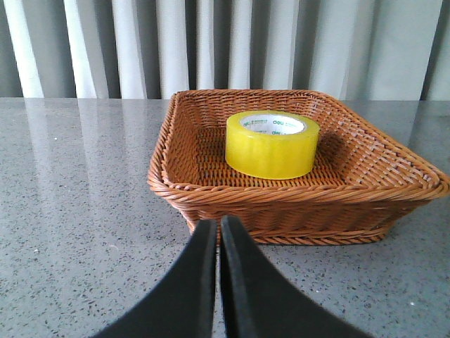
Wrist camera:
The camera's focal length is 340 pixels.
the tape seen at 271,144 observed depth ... 37.4 cm
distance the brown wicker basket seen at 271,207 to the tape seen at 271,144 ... 12.2 cm
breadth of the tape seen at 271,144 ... 10.5 cm
